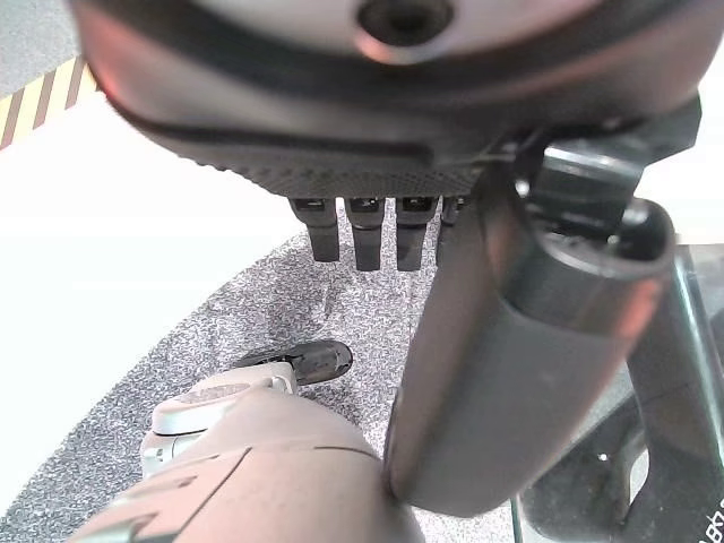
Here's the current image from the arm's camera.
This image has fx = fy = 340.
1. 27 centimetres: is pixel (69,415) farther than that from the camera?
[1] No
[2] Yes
2
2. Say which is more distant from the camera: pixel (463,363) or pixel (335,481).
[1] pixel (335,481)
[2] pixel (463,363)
1
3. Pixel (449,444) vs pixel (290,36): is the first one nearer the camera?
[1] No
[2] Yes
1
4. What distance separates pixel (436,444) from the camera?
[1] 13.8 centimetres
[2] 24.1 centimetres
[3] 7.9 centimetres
3
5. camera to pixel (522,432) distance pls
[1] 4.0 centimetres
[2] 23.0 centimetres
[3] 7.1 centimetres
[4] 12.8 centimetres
3
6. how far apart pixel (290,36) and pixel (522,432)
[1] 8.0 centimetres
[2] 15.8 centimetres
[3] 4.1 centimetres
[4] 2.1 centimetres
1
